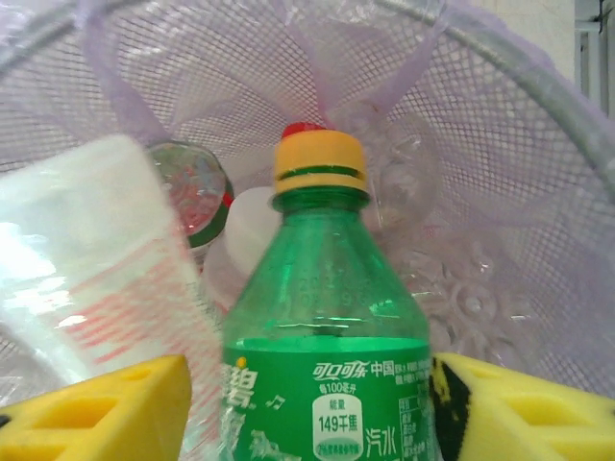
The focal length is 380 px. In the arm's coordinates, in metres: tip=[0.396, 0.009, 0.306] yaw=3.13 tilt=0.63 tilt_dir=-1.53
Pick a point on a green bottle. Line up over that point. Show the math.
Green bottle: pixel (325, 333)
Where the gripper would land: (309, 374)
Gap right in the picture ≈ 0.004 m
Gap up in the picture ≈ 0.010 m
Picture right, in the arm's axes = (cos(yaw), sin(yaw)) = (cos(3.13), sin(3.13)) = (-1.000, 0.012)
Picture up, in the arm's axes = (-sin(yaw), cos(yaw)) = (-0.012, -1.000)
Move = gap right * picture right + gap up * picture up = 0.004 * (-1.000, 0.012) + 0.010 * (-0.012, -1.000) = (-0.004, -0.010) m
Goal = tip + move = (0.396, 0.009) + (-0.004, -0.010) = (0.392, -0.001) m
Distance to move = sqrt((-0.004)^2 + (-0.010)^2) = 0.011 m
Lined up before moving (within 0.02 m)? 0.011 < 0.02, so yes
